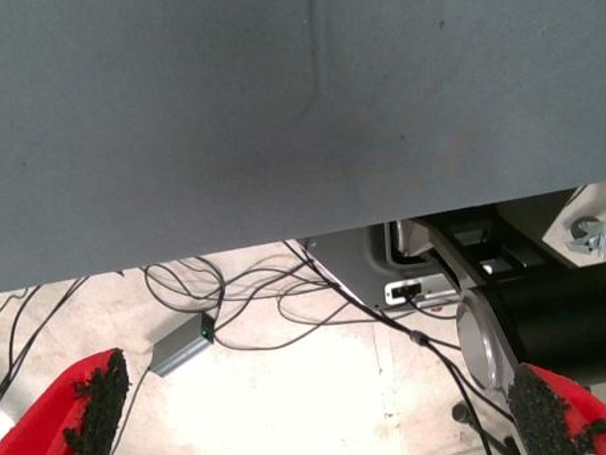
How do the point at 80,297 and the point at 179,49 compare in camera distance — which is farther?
the point at 80,297

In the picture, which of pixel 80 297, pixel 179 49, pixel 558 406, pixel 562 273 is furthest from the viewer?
pixel 80 297

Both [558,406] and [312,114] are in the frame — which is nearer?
[558,406]

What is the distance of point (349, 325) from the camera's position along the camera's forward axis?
149.3 centimetres

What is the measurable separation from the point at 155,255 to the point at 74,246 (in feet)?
0.120

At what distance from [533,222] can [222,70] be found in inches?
35.22

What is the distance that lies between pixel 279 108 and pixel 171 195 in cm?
6.0

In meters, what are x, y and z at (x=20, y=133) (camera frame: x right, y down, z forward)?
(-0.111, -0.037, 0.197)

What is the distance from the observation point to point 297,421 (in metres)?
1.720

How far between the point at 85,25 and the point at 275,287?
1.226 m

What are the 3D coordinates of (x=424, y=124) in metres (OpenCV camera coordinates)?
(0.050, -0.042, 0.218)

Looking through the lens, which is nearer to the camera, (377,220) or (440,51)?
(440,51)

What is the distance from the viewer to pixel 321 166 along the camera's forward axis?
8.76 inches

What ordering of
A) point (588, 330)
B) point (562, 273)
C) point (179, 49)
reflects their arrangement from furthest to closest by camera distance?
point (562, 273) → point (588, 330) → point (179, 49)

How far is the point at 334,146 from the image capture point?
0.716 ft

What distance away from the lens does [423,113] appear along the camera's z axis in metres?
0.215

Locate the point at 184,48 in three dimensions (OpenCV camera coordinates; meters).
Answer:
(-0.043, -0.065, 0.188)

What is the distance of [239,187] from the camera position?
0.223 meters

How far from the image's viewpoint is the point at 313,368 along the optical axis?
157.8cm

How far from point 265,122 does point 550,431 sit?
156 millimetres

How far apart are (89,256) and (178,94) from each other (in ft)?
0.296

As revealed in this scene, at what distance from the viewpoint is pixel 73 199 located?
21.6 centimetres

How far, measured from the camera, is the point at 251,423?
170.8cm
